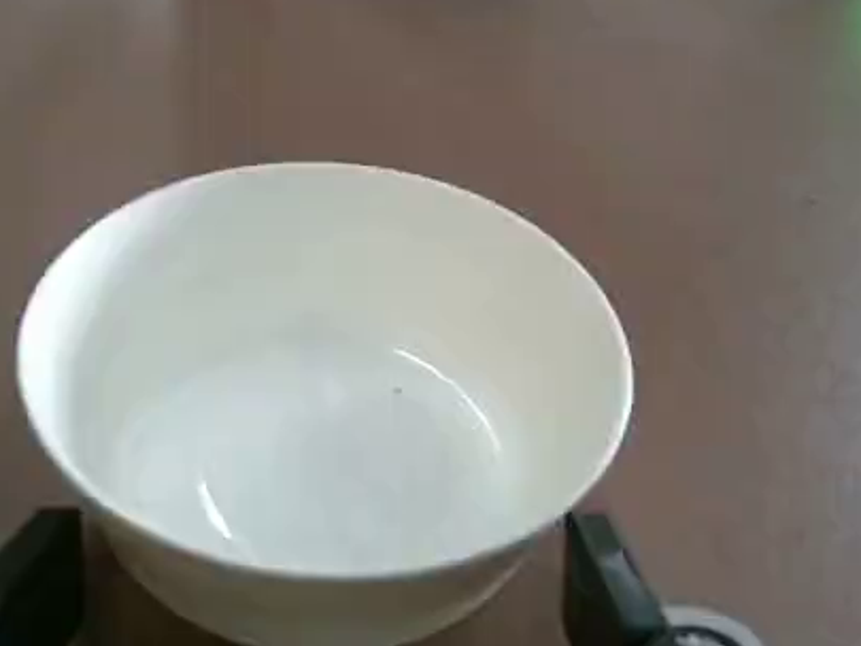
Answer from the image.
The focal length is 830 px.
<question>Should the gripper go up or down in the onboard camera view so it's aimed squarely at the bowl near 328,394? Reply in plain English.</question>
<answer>I'd say up.</answer>
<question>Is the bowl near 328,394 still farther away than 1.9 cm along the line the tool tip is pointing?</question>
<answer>yes</answer>
